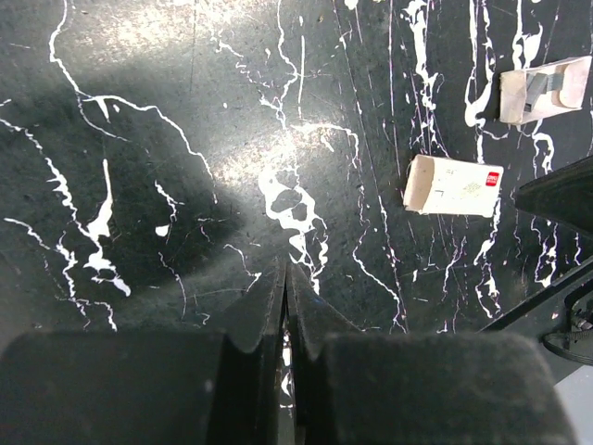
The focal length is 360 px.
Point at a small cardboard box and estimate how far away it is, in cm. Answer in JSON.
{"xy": [443, 184], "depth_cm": 19.9}
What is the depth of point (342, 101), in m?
0.180
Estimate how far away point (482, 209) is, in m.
0.216
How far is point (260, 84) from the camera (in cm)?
16.3
